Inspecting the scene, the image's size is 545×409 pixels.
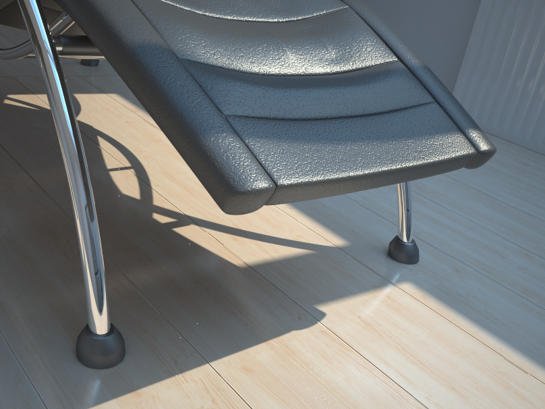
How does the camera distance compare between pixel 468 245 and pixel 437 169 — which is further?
pixel 468 245

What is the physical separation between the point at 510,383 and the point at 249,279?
20.3 inches

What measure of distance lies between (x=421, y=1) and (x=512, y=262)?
6.04 ft

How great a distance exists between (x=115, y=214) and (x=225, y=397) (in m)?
0.61

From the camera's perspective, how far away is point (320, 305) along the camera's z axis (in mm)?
1163

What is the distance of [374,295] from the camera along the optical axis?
4.03ft

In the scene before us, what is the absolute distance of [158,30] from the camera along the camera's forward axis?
90 cm

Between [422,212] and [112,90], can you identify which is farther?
[112,90]

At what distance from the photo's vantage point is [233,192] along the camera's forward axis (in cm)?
73

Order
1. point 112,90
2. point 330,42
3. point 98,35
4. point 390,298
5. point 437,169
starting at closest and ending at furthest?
1. point 98,35
2. point 437,169
3. point 330,42
4. point 390,298
5. point 112,90

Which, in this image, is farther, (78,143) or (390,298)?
(390,298)

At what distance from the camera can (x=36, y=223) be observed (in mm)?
1259

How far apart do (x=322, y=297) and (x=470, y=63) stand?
184 centimetres

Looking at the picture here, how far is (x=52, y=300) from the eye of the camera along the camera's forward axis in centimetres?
103

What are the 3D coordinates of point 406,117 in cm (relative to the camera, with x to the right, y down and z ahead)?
(24, -15, 107)

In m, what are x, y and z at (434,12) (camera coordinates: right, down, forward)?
(0.77, -0.92, 2.90)

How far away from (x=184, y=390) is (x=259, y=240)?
52 cm

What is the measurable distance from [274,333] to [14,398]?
0.43 meters

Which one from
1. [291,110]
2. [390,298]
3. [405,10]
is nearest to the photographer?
[291,110]

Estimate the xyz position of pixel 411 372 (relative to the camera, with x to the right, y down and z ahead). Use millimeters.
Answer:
(237, 288, 1020)

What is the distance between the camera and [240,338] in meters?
1.02

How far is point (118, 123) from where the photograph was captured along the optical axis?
1.92 metres

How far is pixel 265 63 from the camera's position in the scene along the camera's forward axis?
102cm
